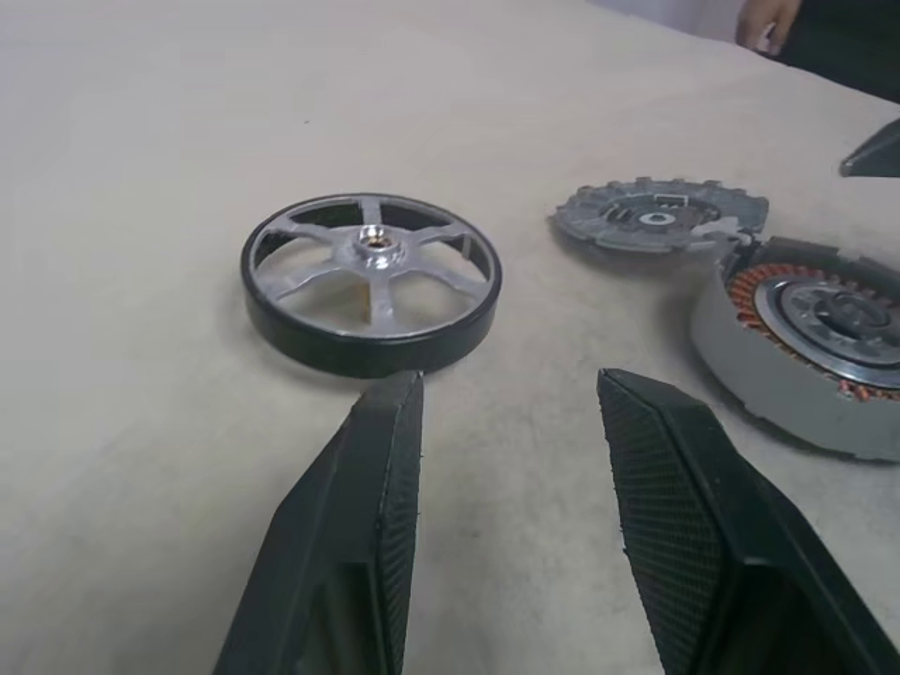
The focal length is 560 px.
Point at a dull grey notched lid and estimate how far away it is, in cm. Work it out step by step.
Location: (644, 217)
Opposite edges: (557, 211), (765, 220)
Span in the image = √((765 − 557)² + (220 − 211)²) = 208 px
Actual span ≈ 8.6 cm
Depth = focal length × actual span / span in the image = 560 × 8.6 / 208 = 23.2 cm
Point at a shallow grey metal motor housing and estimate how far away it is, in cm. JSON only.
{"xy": [785, 390], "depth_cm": 17.0}
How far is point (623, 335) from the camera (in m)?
0.204
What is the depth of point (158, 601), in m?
0.117
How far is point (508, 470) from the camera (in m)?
0.153
